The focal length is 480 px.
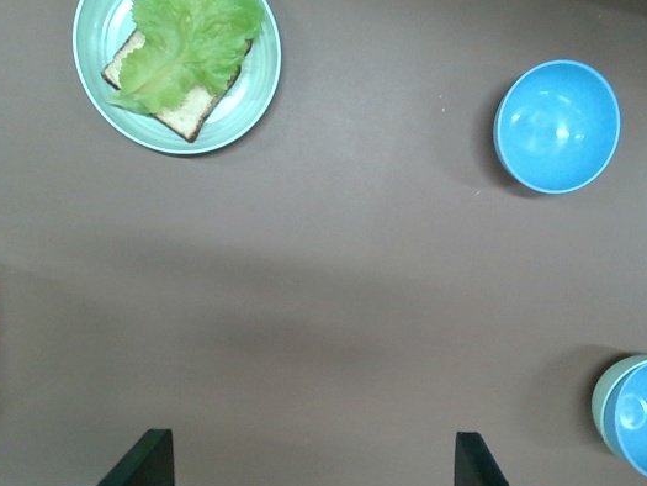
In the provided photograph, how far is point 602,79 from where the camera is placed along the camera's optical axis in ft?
1.582

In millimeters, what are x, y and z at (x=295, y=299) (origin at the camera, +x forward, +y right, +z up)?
(541, -32, -64)

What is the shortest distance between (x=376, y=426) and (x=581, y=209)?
0.354 m

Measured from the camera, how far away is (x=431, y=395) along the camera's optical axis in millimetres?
567

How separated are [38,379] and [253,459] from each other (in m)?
0.260

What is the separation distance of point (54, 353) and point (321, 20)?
0.463 m

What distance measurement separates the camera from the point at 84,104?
50.4 centimetres

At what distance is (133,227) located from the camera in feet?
1.717

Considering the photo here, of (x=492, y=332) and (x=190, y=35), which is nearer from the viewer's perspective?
(x=190, y=35)

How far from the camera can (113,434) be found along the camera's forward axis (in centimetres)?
55.6

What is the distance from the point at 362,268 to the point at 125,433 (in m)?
0.337

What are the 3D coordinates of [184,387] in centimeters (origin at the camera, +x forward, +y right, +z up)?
(55.1, -16.0, -16.7)

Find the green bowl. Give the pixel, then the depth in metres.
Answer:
(600, 400), 0.545 metres

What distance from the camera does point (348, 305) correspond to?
1.786 ft

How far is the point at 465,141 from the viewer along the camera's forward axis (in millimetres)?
527

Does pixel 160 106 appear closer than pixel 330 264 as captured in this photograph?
Yes

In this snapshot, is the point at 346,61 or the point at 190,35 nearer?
the point at 190,35

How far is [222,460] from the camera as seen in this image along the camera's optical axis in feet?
1.858
